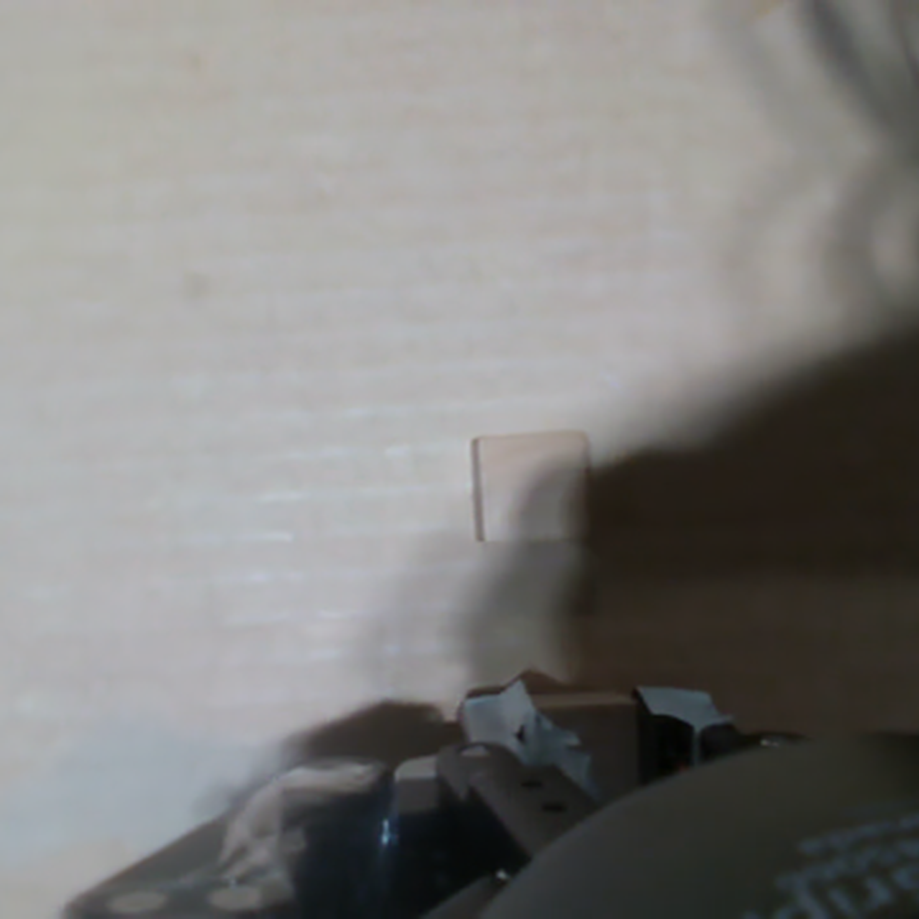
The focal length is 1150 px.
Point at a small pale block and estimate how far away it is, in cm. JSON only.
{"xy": [529, 468], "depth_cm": 22.1}
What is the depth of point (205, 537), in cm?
22.3
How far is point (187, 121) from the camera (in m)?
0.236
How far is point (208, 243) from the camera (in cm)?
23.1
